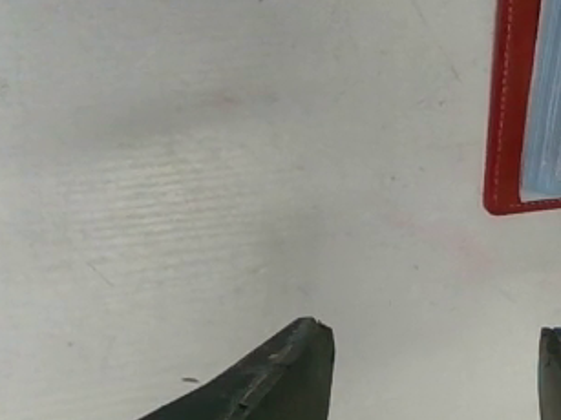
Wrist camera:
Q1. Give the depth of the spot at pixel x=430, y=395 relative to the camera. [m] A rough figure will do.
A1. 0.30m.

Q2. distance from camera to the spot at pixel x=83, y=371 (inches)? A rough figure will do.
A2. 10in.

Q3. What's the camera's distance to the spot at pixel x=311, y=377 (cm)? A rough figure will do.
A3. 13cm.

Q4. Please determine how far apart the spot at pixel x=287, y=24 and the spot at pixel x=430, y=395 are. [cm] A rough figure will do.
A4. 15cm.

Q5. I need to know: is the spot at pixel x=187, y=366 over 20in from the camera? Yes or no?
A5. No.

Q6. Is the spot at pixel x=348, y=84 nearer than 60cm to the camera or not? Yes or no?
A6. Yes.

